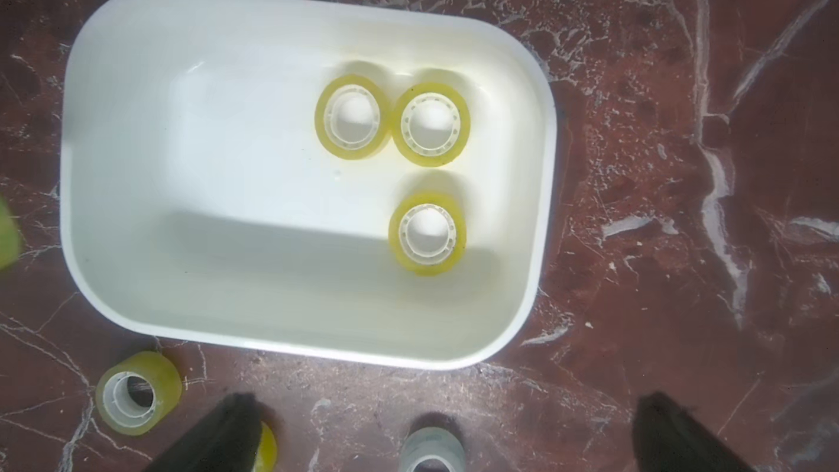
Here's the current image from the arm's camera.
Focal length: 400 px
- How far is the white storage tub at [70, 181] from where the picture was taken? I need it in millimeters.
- Maybe 202 millimeters.
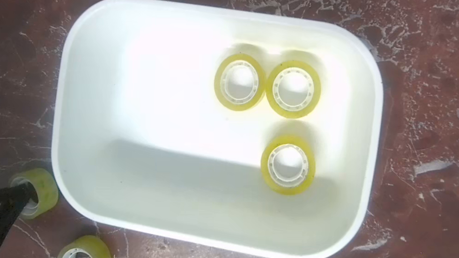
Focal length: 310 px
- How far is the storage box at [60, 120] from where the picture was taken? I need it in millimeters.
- Maybe 243 millimeters.
